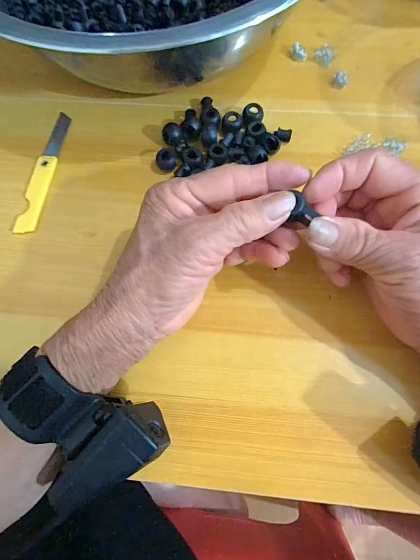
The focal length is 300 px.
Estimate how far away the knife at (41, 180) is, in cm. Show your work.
Edge pixels: (63, 112), (22, 234)
Real size across the line of sight ≈ 10.8 cm
Apparent size = √((63 - 22)² + (234 - 112)²) = 129 px
Distance = focal length · real size / apparent size = 300 · 10.8 / 129 = 25.1 cm
